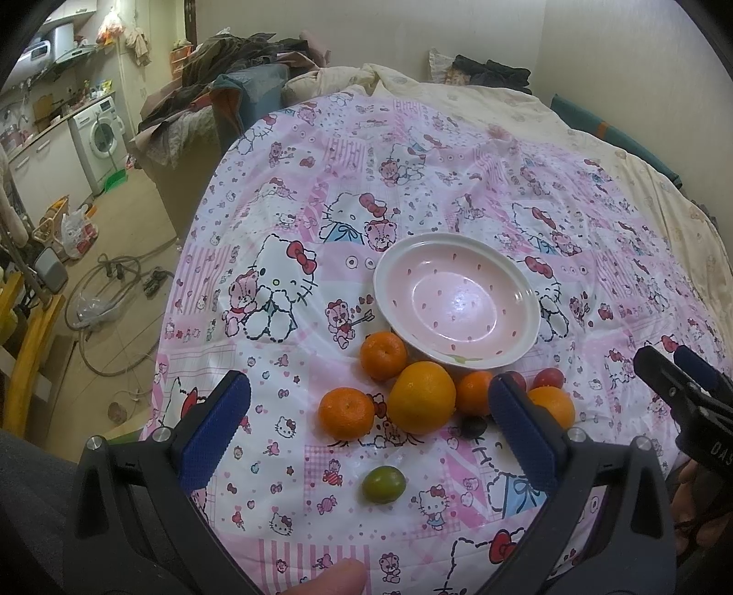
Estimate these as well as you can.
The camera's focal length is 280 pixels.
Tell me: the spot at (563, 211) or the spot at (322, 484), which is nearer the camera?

spot at (322, 484)

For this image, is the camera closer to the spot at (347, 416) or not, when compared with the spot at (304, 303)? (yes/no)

Yes

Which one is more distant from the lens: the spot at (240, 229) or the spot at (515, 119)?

spot at (515, 119)

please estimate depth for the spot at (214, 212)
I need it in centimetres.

36.1

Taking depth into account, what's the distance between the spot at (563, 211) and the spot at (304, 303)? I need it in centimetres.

52.1

